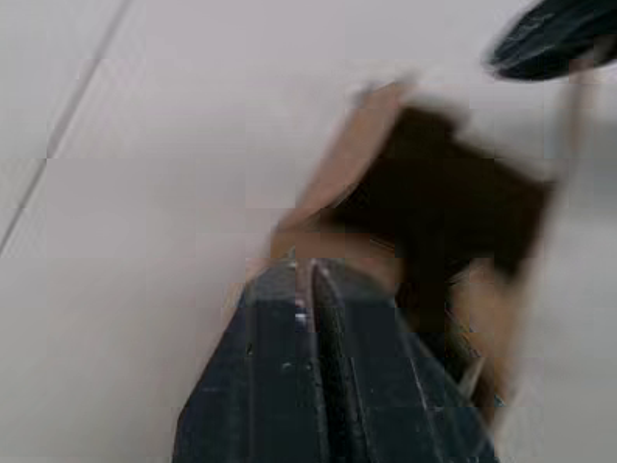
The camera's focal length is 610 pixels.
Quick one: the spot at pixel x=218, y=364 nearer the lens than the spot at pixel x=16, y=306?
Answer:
Yep.
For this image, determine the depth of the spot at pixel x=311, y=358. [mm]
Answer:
The z-distance from the camera to the spot at pixel x=311, y=358 is 67 millimeters.
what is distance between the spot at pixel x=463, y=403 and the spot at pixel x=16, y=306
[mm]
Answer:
Straight-line distance, the spot at pixel x=463, y=403 to the spot at pixel x=16, y=306: 208 millimeters.
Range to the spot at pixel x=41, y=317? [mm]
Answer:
The depth at the spot at pixel x=41, y=317 is 226 millimeters.
